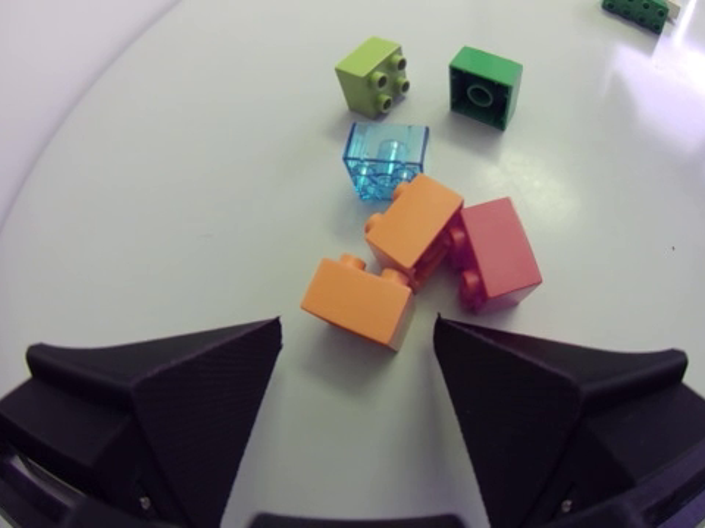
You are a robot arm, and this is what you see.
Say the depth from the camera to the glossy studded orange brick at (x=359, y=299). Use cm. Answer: It's about 10.3 centimetres away.
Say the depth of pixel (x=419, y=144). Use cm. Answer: It's about 11.7 centimetres away.
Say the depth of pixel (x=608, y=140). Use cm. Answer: It's about 12.8 centimetres away.
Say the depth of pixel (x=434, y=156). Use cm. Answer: It's about 14.8 centimetres away.
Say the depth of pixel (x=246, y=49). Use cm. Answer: It's about 22.2 centimetres away.
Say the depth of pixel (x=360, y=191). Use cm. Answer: It's about 14.0 centimetres away.
